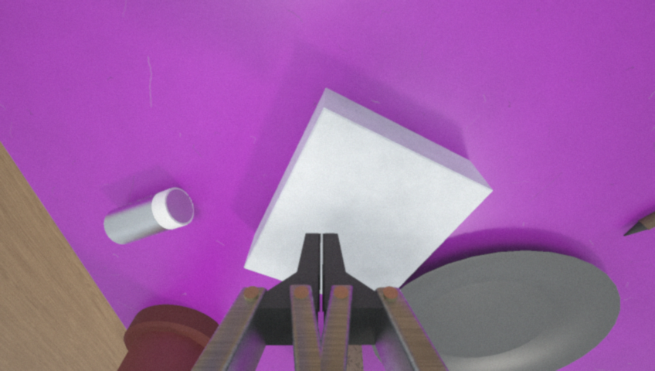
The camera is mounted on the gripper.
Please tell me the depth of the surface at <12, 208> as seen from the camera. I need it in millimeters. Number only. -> 1421
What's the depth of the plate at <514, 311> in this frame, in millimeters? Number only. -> 266
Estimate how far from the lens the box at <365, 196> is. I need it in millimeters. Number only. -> 166
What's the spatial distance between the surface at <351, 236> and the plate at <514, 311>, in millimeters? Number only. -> 189
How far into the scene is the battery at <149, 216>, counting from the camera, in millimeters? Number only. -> 191
